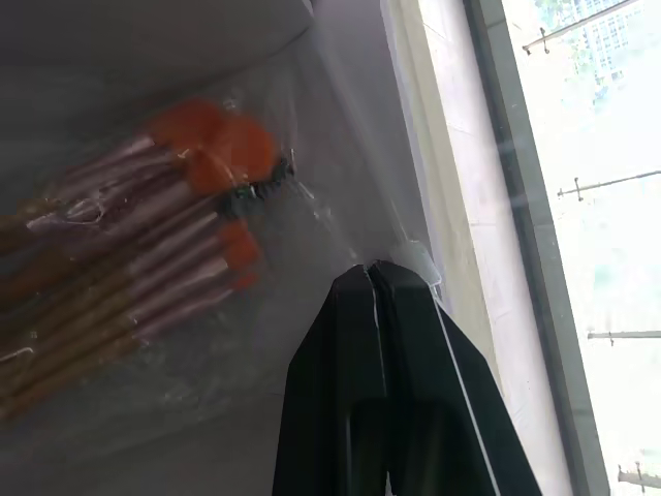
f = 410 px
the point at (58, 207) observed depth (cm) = 11
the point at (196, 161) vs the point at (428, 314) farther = point at (196, 161)
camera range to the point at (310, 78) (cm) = 12
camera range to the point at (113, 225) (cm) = 12
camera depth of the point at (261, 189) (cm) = 12
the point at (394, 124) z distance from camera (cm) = 11
